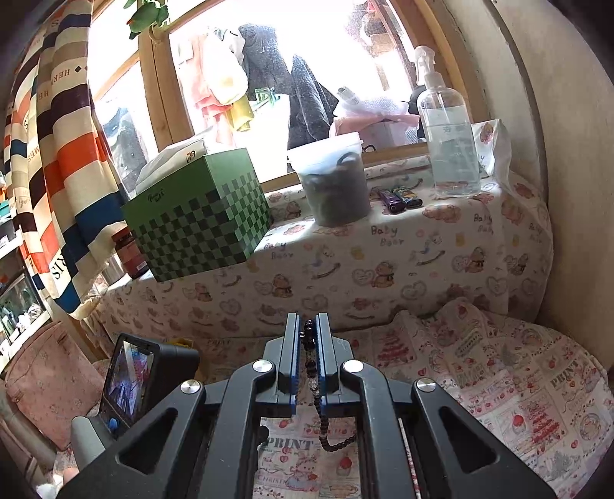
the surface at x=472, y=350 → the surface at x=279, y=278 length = 0.258 m
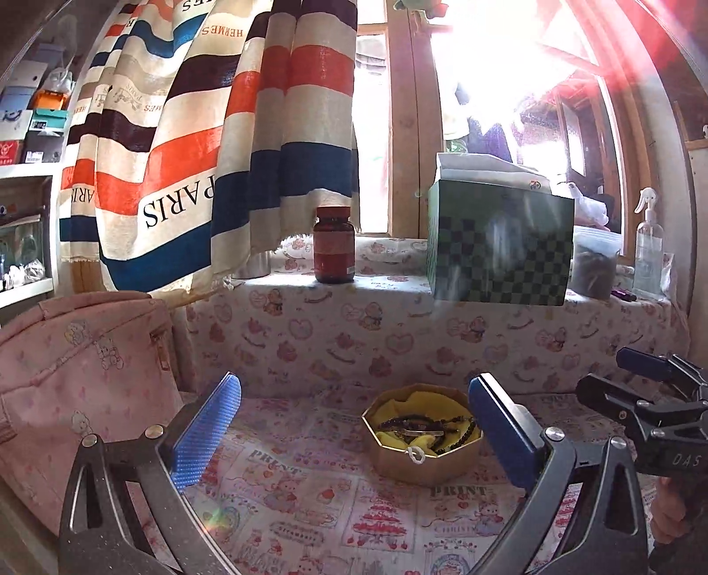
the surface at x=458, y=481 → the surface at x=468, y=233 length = 0.250 m
